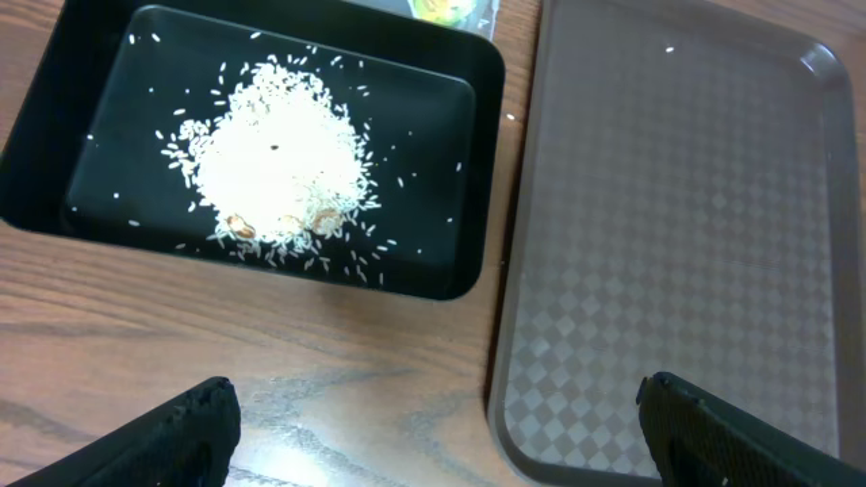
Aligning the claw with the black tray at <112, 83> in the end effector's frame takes 22cm to the left and 4cm up.
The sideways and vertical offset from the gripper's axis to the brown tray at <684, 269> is 19cm to the right and 10cm down.
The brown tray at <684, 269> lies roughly 31cm from the fingertips.
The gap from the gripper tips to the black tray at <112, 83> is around 32cm.
